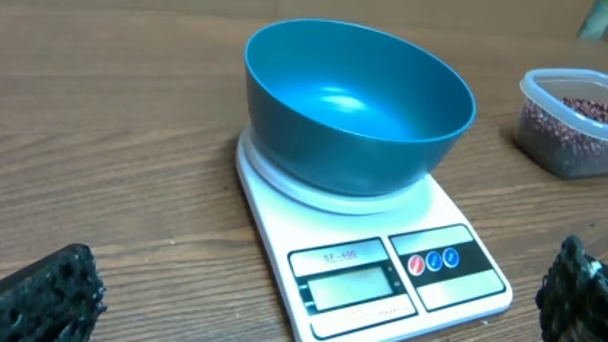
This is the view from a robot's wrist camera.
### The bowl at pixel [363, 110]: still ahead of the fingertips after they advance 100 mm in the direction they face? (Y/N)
Y

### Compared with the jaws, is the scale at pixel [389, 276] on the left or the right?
Right

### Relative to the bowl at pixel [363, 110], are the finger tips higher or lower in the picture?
Lower

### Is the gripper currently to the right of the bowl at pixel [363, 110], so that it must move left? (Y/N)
N

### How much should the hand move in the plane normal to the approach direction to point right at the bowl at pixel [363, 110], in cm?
2.8 cm right / 11.5 cm down

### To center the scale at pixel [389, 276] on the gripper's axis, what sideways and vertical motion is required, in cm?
3.7 cm right / 15.3 cm down

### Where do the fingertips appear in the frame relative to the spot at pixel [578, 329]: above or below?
Above

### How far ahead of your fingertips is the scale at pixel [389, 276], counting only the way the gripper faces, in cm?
14.6 cm

